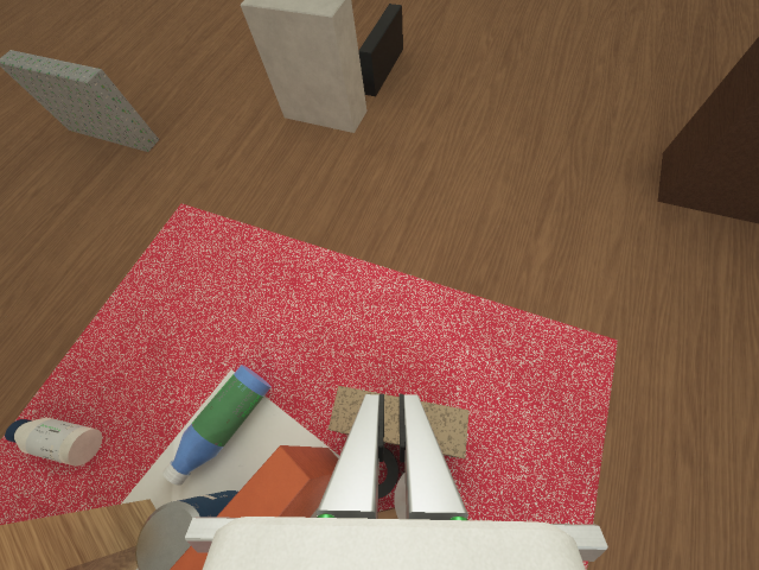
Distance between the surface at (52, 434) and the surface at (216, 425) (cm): 22.8
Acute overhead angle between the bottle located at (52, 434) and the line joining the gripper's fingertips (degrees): 10
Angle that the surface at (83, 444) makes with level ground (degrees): 90
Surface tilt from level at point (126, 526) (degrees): 90
